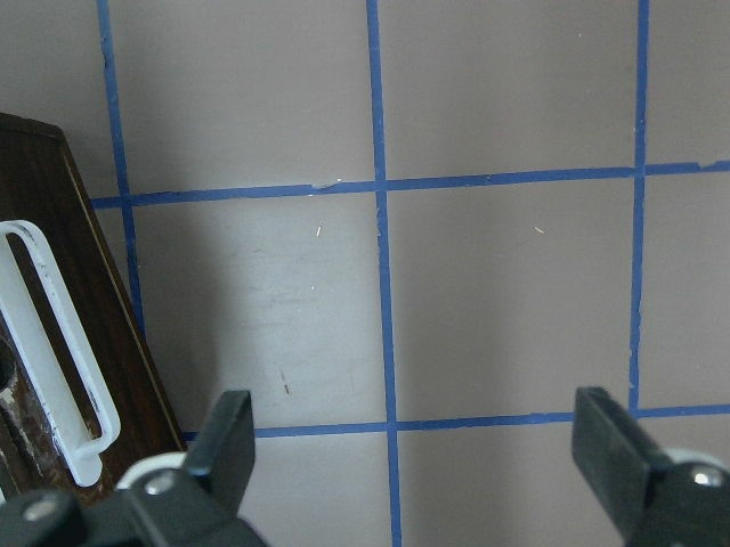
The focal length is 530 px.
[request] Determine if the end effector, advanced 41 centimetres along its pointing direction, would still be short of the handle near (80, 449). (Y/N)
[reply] N
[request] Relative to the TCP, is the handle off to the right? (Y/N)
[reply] N
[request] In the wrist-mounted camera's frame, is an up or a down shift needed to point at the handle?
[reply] down
